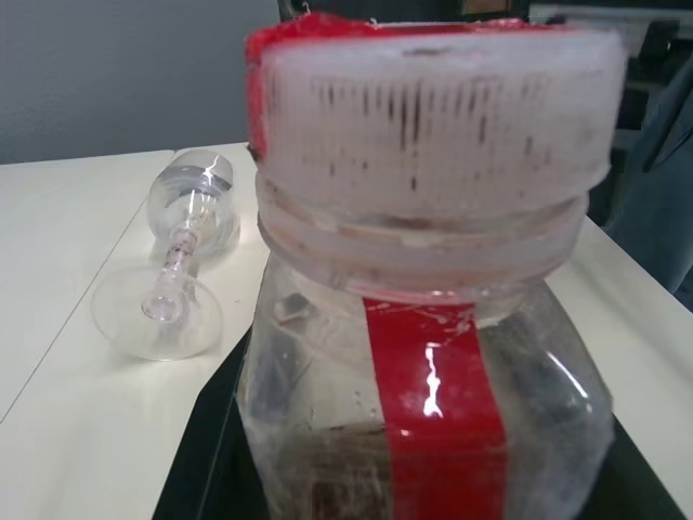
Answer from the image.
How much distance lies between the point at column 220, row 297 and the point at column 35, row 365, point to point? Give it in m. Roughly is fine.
~0.11 m
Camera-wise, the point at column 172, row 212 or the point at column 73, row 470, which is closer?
the point at column 73, row 470
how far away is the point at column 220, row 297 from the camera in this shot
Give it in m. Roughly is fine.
~0.28 m
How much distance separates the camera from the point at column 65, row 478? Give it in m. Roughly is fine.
~0.19 m
